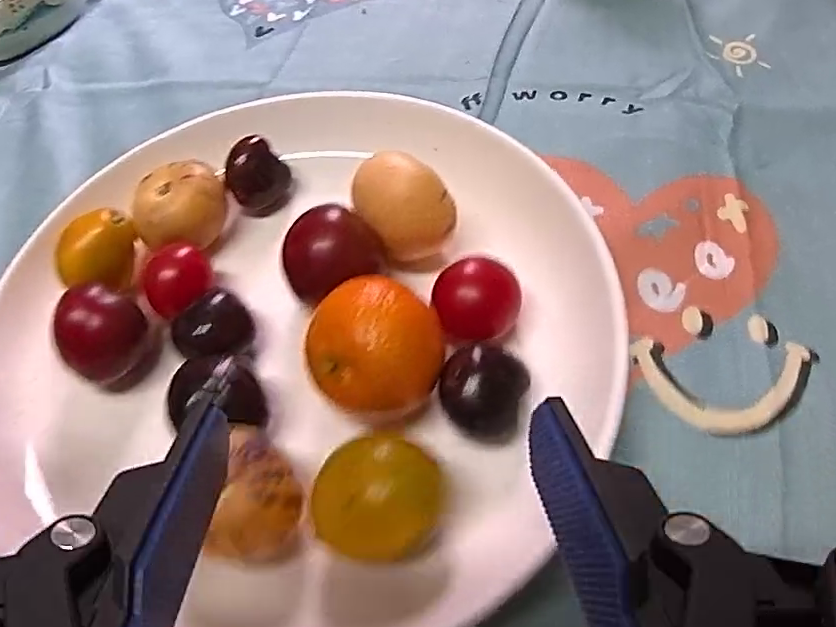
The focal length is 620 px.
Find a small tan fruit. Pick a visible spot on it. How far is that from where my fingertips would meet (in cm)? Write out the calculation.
Where the fingertips would meet: at (385, 425), depth ≈ 12.9 cm
Small tan fruit: at (397, 195), depth ≈ 22.7 cm
Forward = object depth − fingertip depth = 22.7 − 12.9 = 9.8 cm
Right of the fingertips ≈ 0.5 cm
Down from the fingertips ≈ -5.9 cm
Straight-line distance = √(forward² + right² + down²) = √(9.8² + 0.5² + (-5.9)²) = 11.4 cm
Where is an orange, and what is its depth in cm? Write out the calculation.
Position in the image: (375, 344)
Opposite edges: (312, 316), (436, 377)
Size in the image = √((436 − 312)² + (377 − 316)²) = 138 px
True size ≈ 4.3 cm
Distance from the camera = focal length × true size ÷ size in the image = 620 × 4.3 ÷ 138 = 19.3 cm
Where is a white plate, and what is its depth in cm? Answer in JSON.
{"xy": [314, 619], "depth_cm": 16.2}
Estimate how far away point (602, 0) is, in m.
0.386
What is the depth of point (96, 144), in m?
0.358
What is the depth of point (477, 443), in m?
0.197
